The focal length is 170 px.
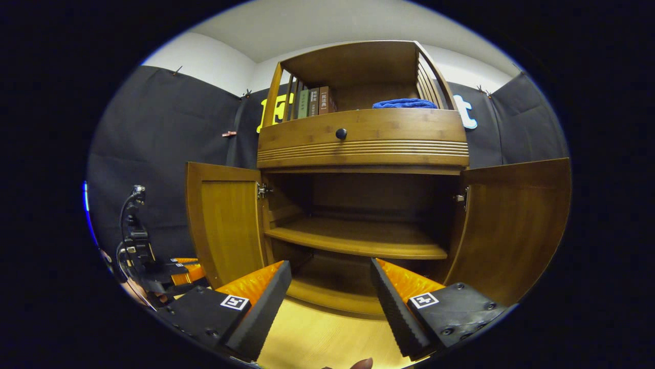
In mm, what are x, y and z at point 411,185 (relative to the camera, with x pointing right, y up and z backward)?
(364, 18, -660)

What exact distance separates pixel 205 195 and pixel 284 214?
334 mm

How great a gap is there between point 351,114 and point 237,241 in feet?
1.486

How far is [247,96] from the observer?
35.78 inches

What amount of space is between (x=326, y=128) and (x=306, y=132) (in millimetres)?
51

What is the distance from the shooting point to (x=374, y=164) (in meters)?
0.324

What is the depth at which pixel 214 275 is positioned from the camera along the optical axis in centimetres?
26.2

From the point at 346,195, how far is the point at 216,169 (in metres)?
0.566

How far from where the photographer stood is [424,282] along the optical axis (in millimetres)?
83

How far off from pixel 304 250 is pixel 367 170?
577mm

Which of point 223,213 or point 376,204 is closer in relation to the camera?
point 223,213

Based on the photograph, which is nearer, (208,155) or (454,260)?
(454,260)

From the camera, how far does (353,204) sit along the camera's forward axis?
0.744 metres

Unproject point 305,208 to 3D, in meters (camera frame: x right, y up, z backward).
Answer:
(-0.108, -0.101, -0.740)

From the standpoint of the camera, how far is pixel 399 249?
0.372 m

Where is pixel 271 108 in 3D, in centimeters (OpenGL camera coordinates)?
(-19.1, 30.4, -46.7)

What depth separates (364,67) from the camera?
53.6 cm

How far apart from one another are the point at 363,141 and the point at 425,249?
347mm

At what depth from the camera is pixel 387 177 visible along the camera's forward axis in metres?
0.691

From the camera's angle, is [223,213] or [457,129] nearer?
[457,129]

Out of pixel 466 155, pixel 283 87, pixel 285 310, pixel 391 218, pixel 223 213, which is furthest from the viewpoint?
pixel 283 87

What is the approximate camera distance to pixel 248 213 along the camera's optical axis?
408 millimetres

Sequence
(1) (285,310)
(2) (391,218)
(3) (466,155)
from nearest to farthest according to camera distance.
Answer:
(3) (466,155) < (1) (285,310) < (2) (391,218)
